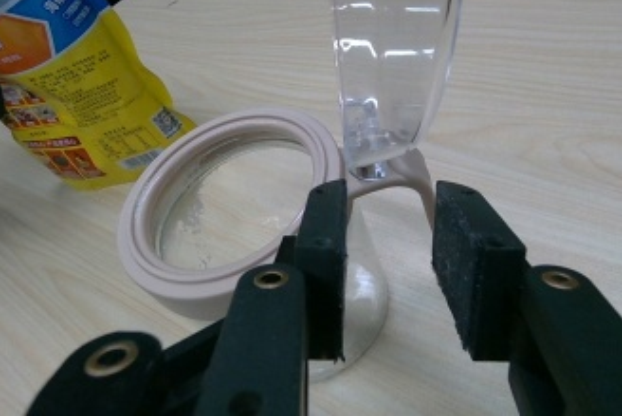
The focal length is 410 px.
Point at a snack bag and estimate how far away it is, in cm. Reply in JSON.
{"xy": [42, 38], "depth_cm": 22.1}
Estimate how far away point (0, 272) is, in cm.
27.4
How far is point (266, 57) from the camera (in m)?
0.37
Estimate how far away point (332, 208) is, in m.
0.09
